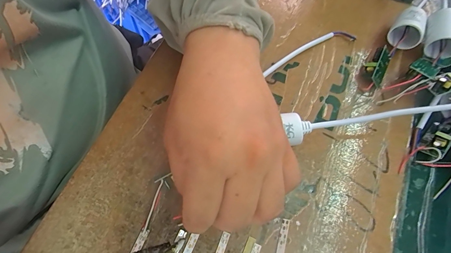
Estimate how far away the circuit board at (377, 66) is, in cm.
25.6
